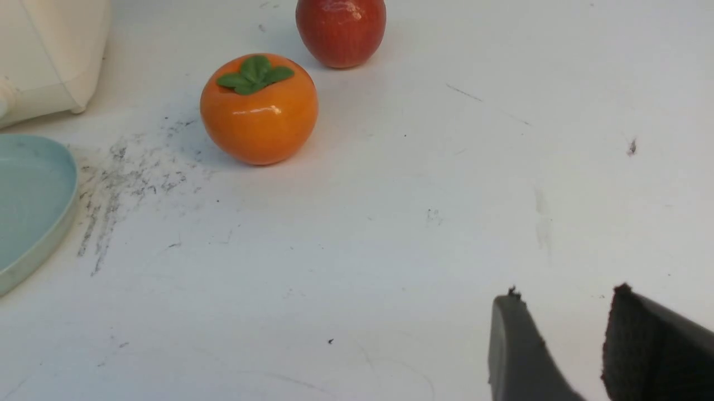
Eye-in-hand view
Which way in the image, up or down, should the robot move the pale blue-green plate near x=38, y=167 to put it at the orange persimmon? up
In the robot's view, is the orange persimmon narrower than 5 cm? no
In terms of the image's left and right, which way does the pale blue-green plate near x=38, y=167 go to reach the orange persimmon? right
